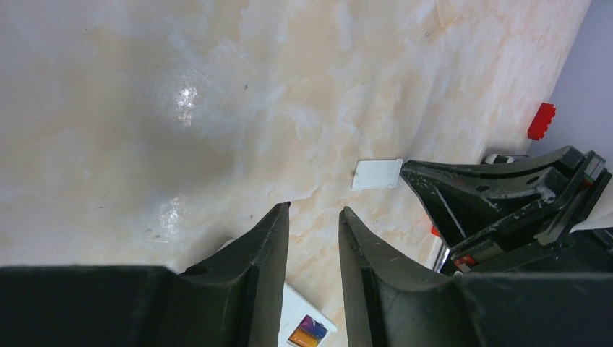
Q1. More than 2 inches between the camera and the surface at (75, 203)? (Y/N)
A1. Y

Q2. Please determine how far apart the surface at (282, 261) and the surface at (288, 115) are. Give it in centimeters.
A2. Looks like 8.4 centimeters.

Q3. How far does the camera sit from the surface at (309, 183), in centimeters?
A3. Somewhere near 20.4 centimeters.

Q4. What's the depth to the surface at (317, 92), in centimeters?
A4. 18.1 centimeters.

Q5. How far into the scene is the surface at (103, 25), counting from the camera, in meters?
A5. Looks like 0.103 meters.

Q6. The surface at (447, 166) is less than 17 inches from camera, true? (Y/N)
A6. Y

